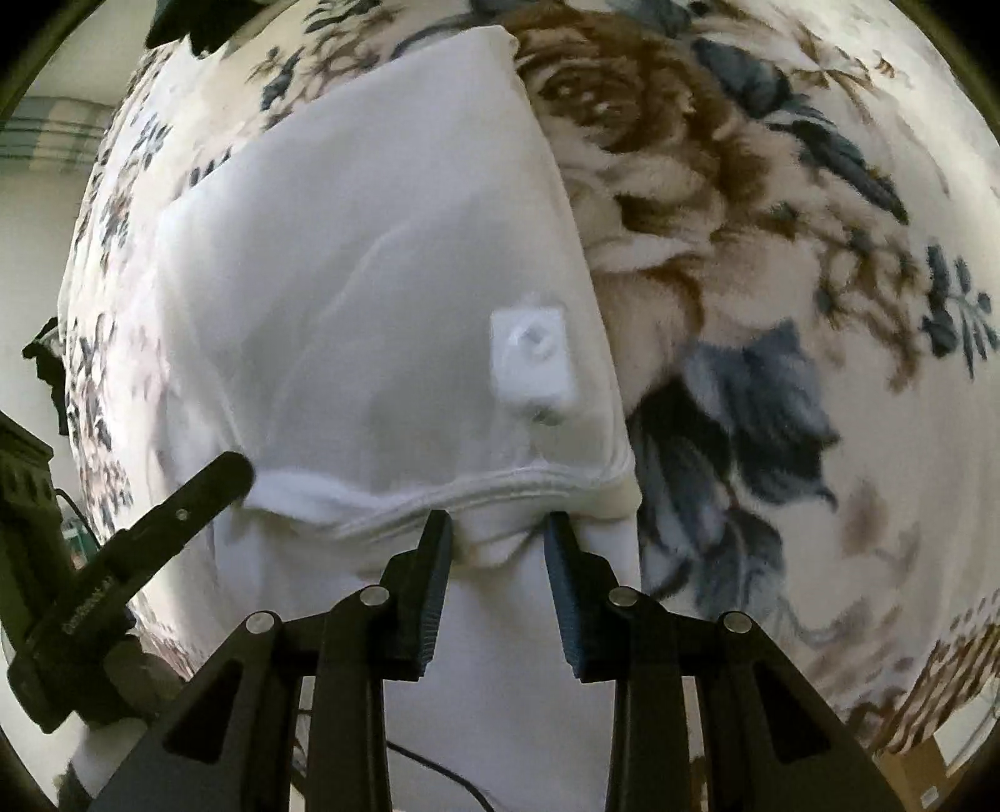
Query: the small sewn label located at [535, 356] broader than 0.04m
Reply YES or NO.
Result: NO
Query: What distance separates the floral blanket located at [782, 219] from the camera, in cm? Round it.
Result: 9cm
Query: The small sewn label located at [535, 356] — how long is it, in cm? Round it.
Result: 3cm
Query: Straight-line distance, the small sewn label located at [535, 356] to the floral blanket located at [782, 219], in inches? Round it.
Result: 4in
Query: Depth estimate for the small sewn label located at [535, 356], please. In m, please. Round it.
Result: 0.10m
